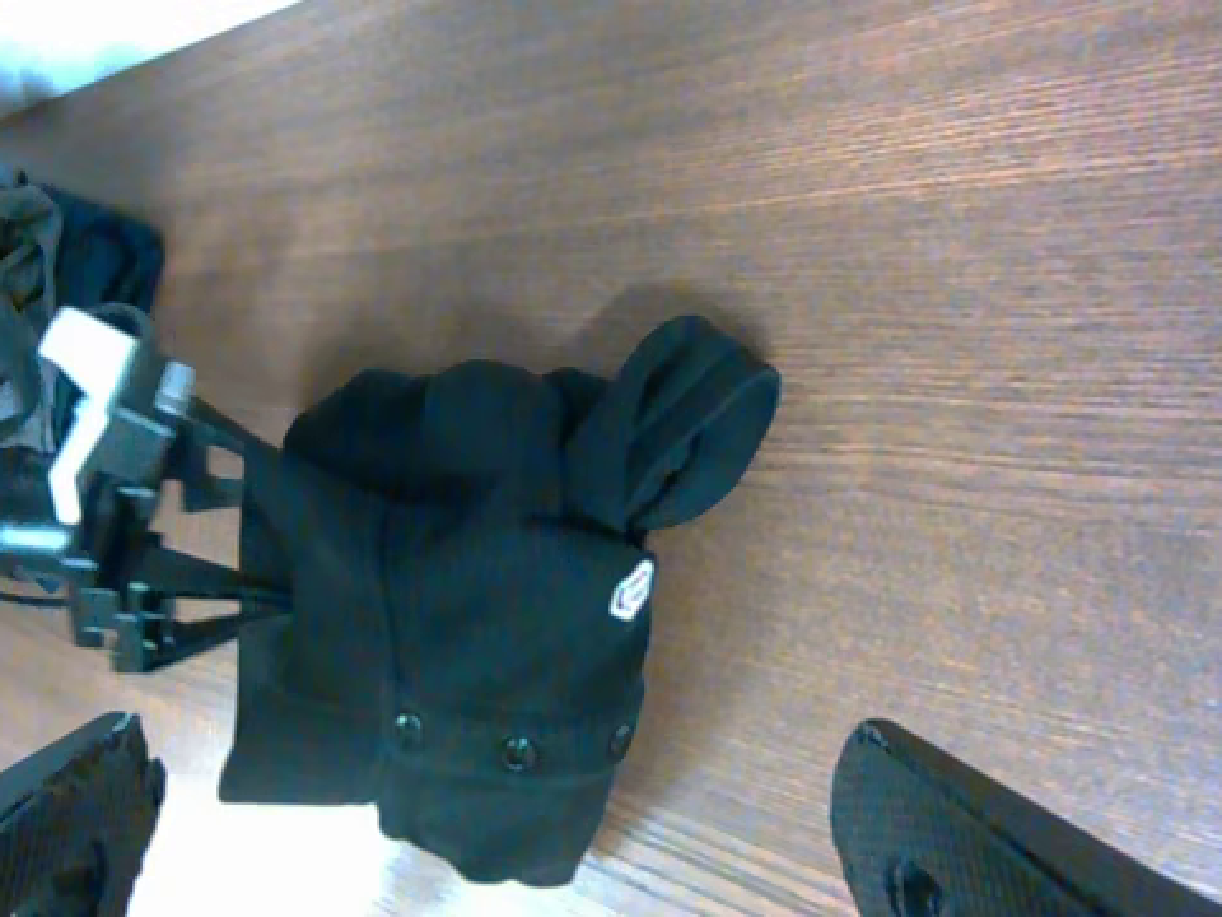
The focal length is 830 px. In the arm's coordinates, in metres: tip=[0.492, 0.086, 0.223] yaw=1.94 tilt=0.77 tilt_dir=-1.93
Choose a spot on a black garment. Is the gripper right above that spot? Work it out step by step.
Black garment: at (464, 492)
Going straight down, the gripper lands at: (889, 589)
Gap right in the image ≈ -0.137 m
Gap up in the image ≈ 0.032 m
Image right, in the arm's axes = (cos(yaw), sin(yaw)) = (cos(1.94), sin(1.94)) = (-0.361, 0.933)
Image up, in the arm's axes = (-sin(yaw), cos(yaw)) = (-0.933, -0.361)
Move = gap right × image right + gap up × image up = -0.137 × (-0.361, 0.933) + 0.032 × (-0.933, -0.361) = (0.020, -0.139) m
Target = tip + move = (0.492, 0.086) + (0.020, -0.139) = (0.512, -0.053) m
Length of the move = √(0.020² + (-0.139)²) = 0.140 m
Lined up (within 0.02 m)? 0.140 ≥ 0.02, so no
